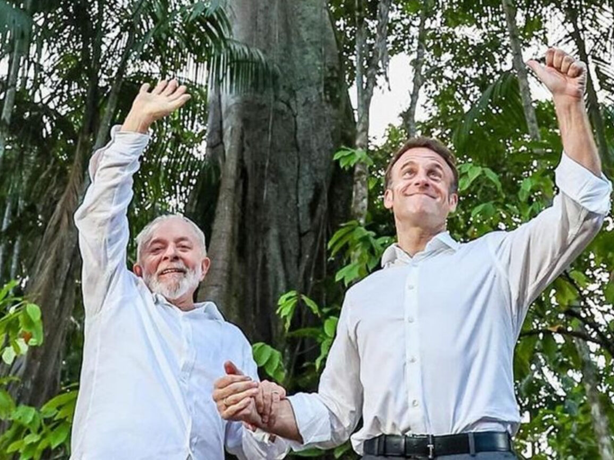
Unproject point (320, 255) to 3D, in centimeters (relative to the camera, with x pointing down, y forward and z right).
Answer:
(15, 600, 8)

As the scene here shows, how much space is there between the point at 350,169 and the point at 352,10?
3.05 meters

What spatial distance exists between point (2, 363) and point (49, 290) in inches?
18.6

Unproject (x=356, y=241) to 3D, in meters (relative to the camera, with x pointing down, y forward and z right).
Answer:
(0.04, 3.69, 0.18)

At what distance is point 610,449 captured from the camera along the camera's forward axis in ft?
14.6

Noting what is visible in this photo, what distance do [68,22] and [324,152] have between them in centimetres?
179

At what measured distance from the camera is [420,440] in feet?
7.04

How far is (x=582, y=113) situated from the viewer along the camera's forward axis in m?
2.18

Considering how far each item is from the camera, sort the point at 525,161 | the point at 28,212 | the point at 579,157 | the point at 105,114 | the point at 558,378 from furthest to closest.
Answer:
1. the point at 558,378
2. the point at 28,212
3. the point at 105,114
4. the point at 525,161
5. the point at 579,157

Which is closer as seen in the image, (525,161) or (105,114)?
(525,161)

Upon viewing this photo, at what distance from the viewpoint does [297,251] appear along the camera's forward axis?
6025 mm

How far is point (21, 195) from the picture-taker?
7545 millimetres

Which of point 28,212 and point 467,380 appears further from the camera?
point 28,212

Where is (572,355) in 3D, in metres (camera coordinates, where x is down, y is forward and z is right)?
(0.58, 4.57, 1.22)

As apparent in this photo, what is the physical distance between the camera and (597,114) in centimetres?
595

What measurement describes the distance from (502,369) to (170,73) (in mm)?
4040

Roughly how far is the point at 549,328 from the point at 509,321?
1636 mm

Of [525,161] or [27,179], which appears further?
[27,179]

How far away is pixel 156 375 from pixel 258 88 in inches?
157

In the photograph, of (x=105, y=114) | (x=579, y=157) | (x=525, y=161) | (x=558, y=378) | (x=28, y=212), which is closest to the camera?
(x=579, y=157)

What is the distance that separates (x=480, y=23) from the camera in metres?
8.74

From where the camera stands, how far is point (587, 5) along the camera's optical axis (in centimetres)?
667

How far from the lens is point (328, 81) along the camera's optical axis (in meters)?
6.83
